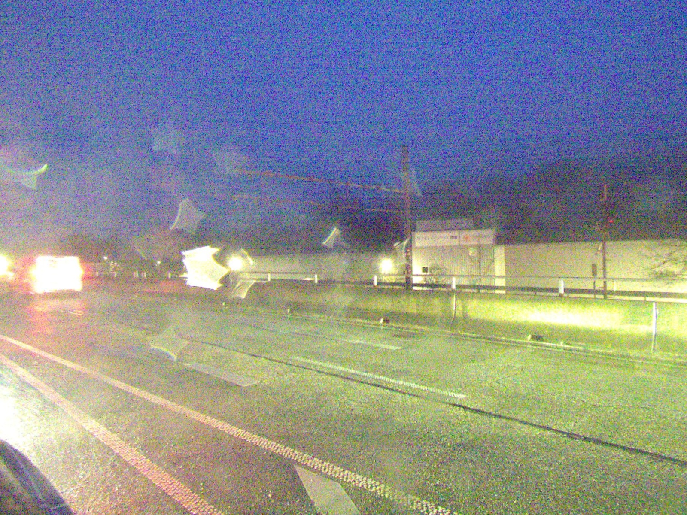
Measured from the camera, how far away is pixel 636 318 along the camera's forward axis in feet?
21.4

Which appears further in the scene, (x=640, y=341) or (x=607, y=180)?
(x=607, y=180)

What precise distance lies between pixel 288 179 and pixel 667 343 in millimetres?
18596

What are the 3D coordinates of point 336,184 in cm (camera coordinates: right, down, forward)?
(-36, -414, 2496)

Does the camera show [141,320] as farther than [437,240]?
No

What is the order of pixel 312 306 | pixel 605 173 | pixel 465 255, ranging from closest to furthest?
pixel 312 306
pixel 605 173
pixel 465 255

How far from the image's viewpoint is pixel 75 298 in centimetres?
2130

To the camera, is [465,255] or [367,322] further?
[465,255]

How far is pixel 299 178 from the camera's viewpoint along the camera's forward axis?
22831 mm

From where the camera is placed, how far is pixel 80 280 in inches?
778

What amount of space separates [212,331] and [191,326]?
0.91 meters

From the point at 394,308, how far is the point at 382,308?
35cm

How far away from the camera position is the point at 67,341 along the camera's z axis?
8.65m

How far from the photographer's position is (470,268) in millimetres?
49528

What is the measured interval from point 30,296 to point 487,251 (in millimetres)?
42738

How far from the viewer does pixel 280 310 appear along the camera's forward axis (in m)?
12.6

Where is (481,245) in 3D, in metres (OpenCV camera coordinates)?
(16.21, -1.34, 49.26)

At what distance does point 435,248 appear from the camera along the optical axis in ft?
165

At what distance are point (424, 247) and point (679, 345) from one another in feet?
147

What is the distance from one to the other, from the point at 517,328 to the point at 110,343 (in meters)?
7.80

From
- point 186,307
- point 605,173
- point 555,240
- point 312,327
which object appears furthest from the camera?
point 555,240

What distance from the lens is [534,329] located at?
759cm

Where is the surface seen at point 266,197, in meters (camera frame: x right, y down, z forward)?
(-3.73, -2.87, 21.27)
